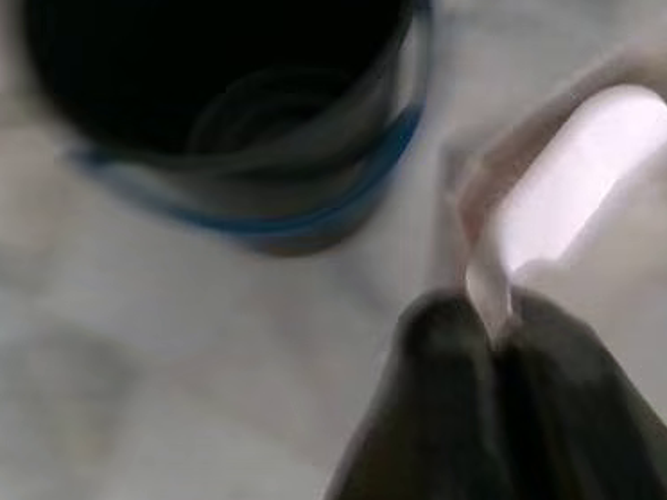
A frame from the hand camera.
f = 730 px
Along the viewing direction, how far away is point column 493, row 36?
~0.798 m.
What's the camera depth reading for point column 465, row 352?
~0.071 m.
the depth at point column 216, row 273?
~0.797 m.
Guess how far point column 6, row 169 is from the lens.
~0.848 m.
